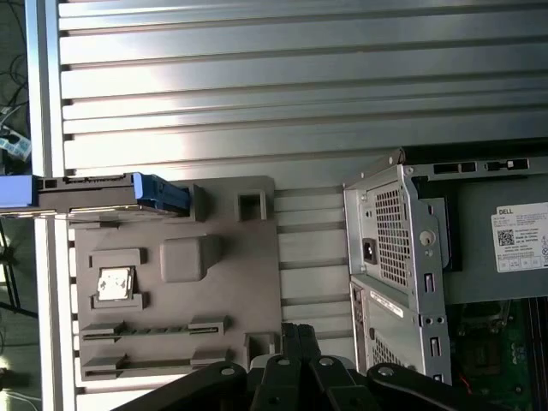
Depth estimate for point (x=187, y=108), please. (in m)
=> 0.380
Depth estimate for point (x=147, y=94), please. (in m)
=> 0.380
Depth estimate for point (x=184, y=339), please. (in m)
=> 0.363
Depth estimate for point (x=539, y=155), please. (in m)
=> 0.211
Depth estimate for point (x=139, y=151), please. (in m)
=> 0.377
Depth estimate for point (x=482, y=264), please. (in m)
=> 0.218
